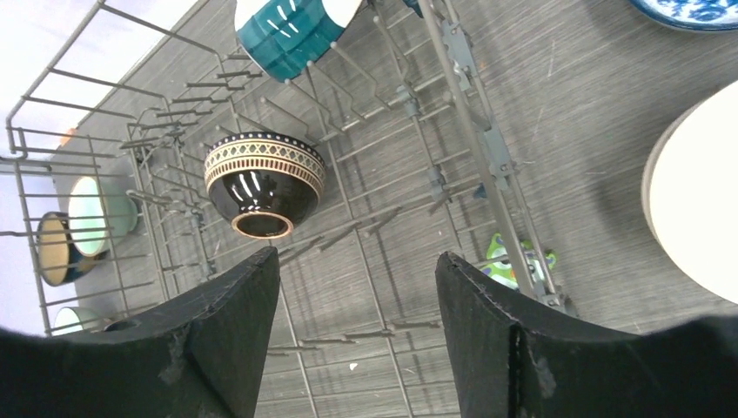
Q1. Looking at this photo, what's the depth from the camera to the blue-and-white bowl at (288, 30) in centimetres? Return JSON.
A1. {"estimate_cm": 26.8}

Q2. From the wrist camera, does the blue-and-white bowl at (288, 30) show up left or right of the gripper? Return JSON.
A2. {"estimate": "left"}

